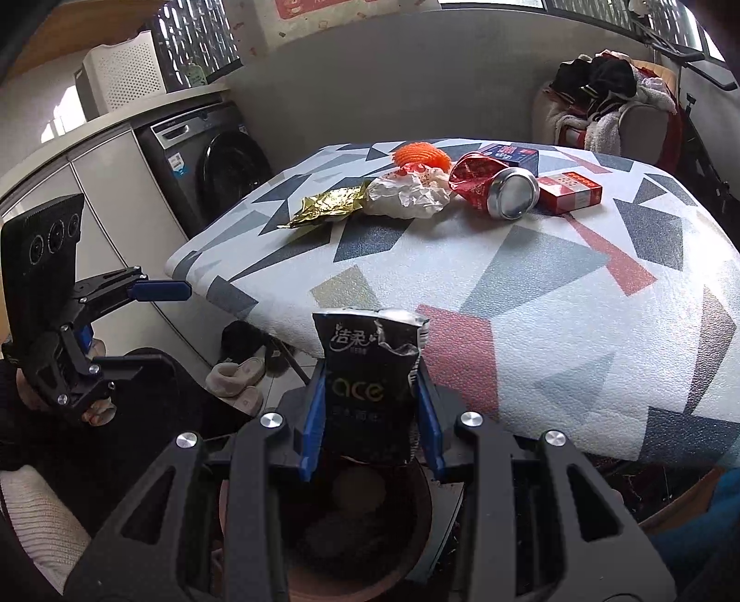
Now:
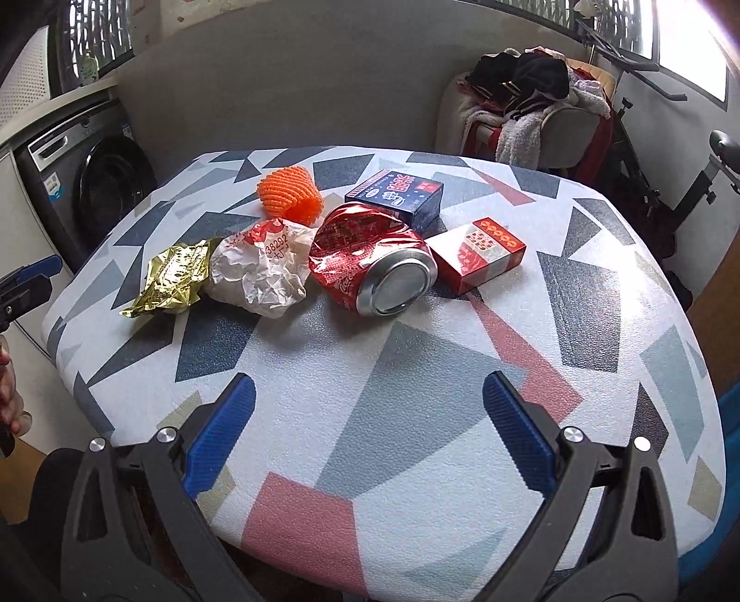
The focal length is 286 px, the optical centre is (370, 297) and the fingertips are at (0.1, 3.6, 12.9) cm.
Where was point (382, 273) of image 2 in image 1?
[503, 180]
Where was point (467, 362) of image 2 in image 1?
[568, 247]
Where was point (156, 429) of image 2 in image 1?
[309, 292]
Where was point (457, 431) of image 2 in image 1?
[565, 281]
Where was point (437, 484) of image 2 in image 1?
[555, 311]
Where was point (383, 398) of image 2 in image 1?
[508, 262]
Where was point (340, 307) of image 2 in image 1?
[473, 213]
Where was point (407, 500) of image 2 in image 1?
[533, 320]
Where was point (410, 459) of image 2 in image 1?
[533, 294]
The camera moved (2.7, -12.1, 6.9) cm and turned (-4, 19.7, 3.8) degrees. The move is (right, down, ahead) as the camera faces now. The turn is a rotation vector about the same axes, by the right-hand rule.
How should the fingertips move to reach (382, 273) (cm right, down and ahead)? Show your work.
Same point in image 1: (503, 180)
Lens distortion: too large to triangulate
Depth by eye ≈ 18.8 cm
Right of the camera = (x - centre x) * depth / focal length = (382 - 370) * 18.8 / 286 = 0.8 cm
Down from the camera = (y - centre y) * depth / focal length = (273 - 297) * 18.8 / 286 = -1.6 cm
Offset = (right, down, depth) - fingertips = (0.8, -1.6, 18.8) - (0.1, 3.6, 12.9) = (0.7, -5.2, 5.9) cm
Would closing now pinch that exact spot? no
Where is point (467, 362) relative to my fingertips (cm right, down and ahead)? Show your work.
Same point in image 1: (568, 247)
Lens distortion: too large to triangulate
Depth by eye ≈ 19.6 cm
Right of the camera ≈ 7.1 cm
Down from the camera ≈ 4.7 cm
Offset = (right, down, depth) - fingertips = (7.1, 4.7, 19.6) - (0.1, 3.6, 12.9) = (7.0, 1.1, 6.7) cm
Would closing now pinch that exact spot? no
